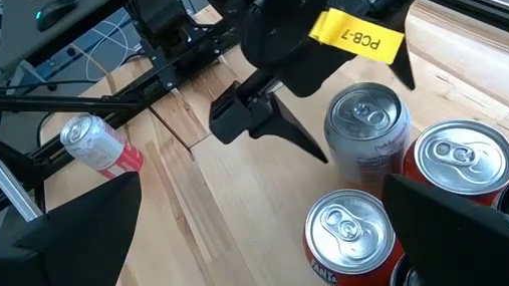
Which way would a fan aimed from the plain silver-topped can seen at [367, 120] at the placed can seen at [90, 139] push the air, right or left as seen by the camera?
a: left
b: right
a

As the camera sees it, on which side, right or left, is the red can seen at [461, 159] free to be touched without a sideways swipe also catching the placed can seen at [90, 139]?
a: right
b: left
a

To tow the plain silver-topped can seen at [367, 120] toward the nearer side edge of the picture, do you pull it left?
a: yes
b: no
b

